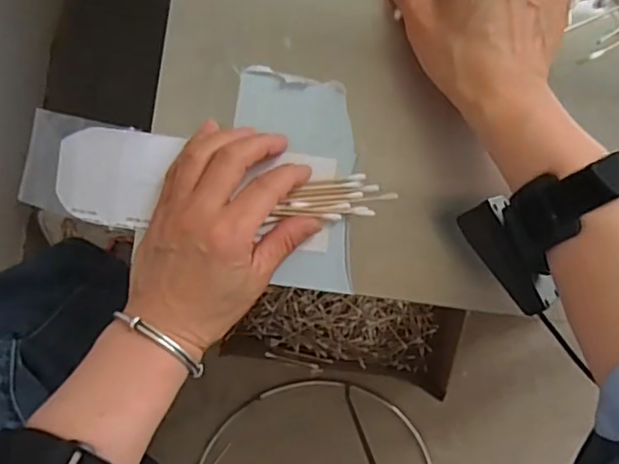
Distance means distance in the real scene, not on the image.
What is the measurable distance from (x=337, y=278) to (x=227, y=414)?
0.552 m

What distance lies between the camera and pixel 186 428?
0.890 m

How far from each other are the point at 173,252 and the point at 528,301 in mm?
208

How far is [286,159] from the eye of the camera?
15.50 inches

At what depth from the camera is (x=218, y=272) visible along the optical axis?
1.139 ft

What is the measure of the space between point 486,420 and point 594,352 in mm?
655

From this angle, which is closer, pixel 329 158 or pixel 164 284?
pixel 164 284

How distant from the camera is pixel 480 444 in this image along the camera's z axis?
90.1 centimetres

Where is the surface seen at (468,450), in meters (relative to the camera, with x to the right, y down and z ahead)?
(0.235, 0.320, 0.902)

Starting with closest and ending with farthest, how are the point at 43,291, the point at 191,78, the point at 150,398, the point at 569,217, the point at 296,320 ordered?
the point at 569,217 → the point at 150,398 → the point at 191,78 → the point at 43,291 → the point at 296,320

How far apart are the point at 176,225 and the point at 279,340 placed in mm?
528

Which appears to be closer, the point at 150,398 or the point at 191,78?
the point at 150,398

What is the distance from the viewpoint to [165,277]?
0.353 m

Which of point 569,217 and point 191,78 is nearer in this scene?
point 569,217

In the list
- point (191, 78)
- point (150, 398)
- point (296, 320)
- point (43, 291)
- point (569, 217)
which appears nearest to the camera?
point (569, 217)

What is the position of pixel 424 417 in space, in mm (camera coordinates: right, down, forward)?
(168, 270, 890)

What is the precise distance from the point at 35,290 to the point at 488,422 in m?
0.655

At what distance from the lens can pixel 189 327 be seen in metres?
0.354

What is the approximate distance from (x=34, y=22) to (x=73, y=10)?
64mm

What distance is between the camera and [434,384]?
82.1 cm

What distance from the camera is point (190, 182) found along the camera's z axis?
36.0 centimetres

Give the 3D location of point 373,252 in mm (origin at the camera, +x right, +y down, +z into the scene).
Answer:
(44, 14, 407)

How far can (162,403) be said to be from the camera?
13.67 inches
